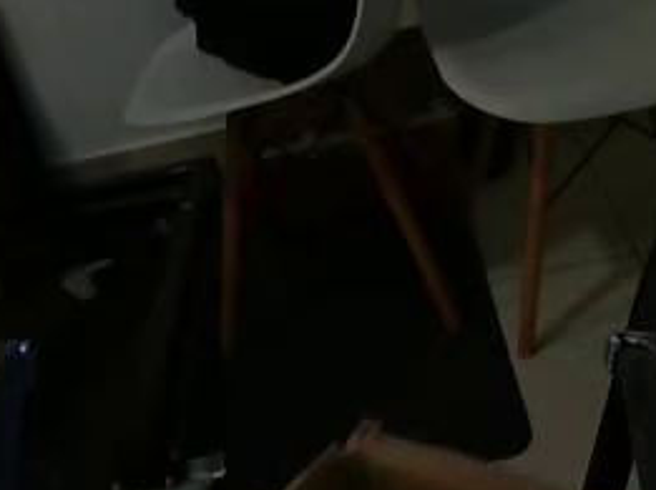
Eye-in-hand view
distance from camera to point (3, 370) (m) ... 0.098
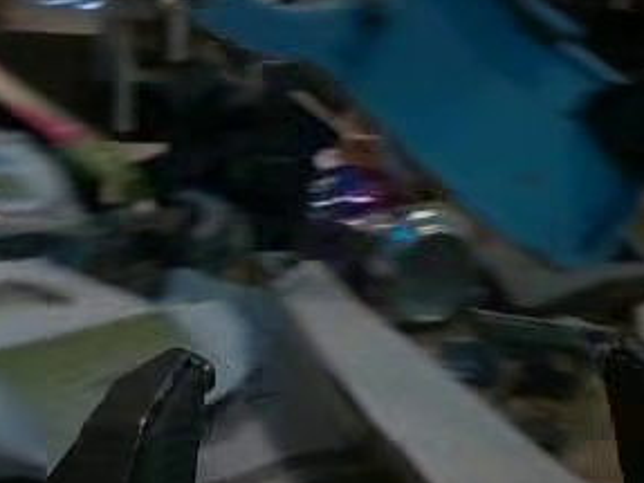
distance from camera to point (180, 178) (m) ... 0.508
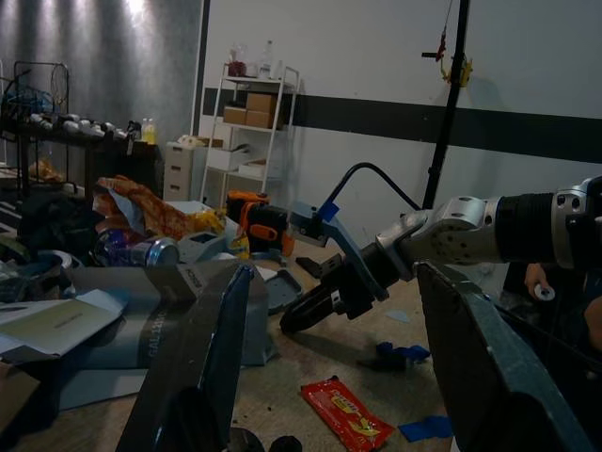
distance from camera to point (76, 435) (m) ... 0.250
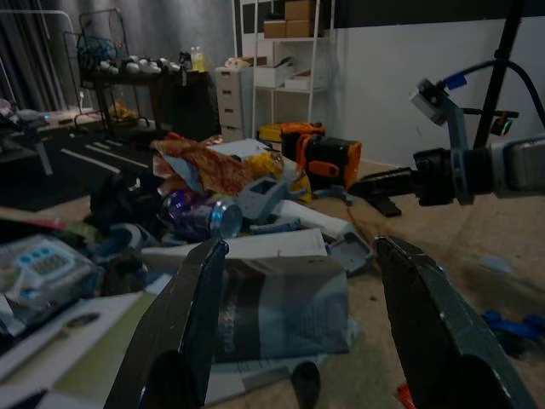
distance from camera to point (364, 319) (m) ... 0.323
